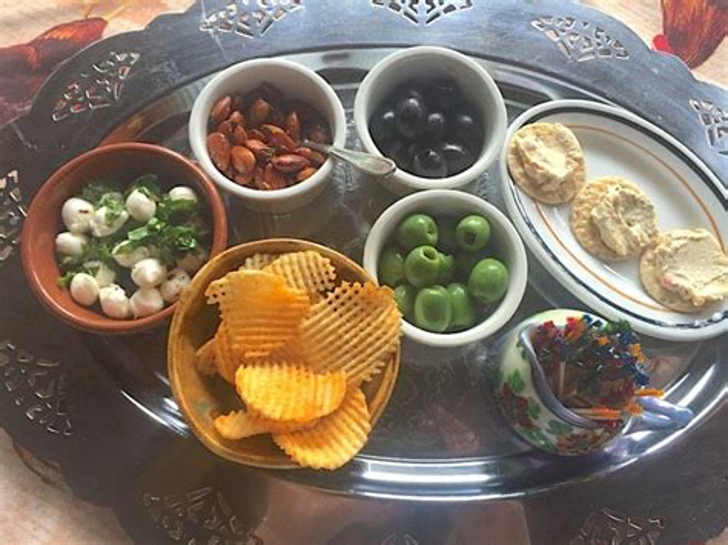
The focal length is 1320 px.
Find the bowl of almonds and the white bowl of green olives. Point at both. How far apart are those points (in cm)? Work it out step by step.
Bowl of almonds: pixel (268, 132), depth ≈ 77.9 cm
White bowl of green olives: pixel (449, 266), depth ≈ 75.5 cm
Offset across the image ≈ 13.2 cm
Depth offset = 77.9 − 75.5 = 2.4 cm
Distance = √(offset across the image² + depth offset²) = √(13.2² + 2.4²) = 13.4 cm
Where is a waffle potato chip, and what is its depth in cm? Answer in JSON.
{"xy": [289, 392], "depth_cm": 69.5}
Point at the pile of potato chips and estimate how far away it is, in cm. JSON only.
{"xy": [300, 353], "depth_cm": 71.6}
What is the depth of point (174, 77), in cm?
81.6
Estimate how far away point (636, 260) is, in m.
0.80
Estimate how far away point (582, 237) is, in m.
0.79
